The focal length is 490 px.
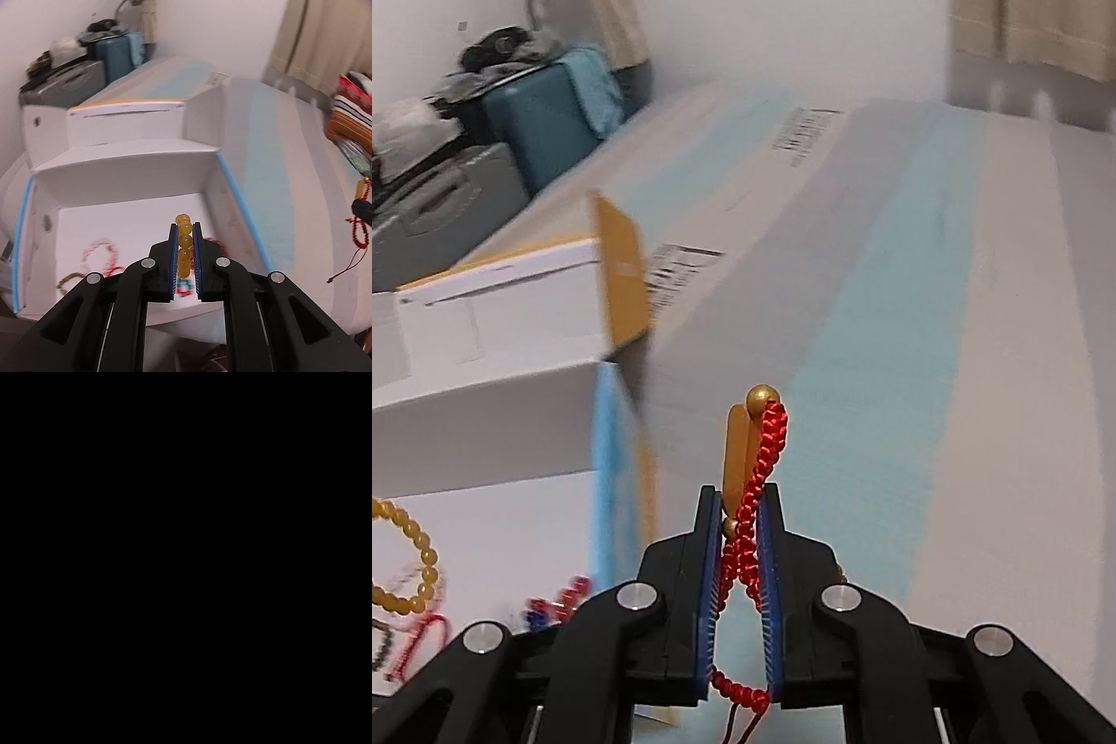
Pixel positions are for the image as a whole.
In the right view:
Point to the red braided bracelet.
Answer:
[751,541]

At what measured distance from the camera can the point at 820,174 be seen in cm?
81.7

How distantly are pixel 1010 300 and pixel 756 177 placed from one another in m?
0.506

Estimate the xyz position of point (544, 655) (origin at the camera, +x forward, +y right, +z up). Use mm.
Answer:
(64, -31, -44)

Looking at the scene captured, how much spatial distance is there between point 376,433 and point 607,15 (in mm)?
1165

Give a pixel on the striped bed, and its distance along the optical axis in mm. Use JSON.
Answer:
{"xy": [1010, 356], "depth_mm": 452}

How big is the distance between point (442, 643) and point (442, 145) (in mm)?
975

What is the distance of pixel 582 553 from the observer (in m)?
0.356

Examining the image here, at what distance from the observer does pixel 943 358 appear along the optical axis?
463 millimetres

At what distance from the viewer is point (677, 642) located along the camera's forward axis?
0.066 metres

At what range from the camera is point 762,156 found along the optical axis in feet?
2.940

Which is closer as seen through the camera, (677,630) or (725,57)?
(677,630)

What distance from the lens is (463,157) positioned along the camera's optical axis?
885 millimetres

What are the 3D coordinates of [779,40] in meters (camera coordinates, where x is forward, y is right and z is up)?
(1.034, 0.088, 0.837)

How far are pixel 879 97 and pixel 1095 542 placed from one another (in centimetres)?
110.6

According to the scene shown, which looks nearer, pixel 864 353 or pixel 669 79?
pixel 864 353

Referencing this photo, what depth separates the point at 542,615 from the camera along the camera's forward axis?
0.312 metres

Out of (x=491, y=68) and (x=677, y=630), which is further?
(x=491, y=68)

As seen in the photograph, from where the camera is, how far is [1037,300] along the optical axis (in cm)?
51.4
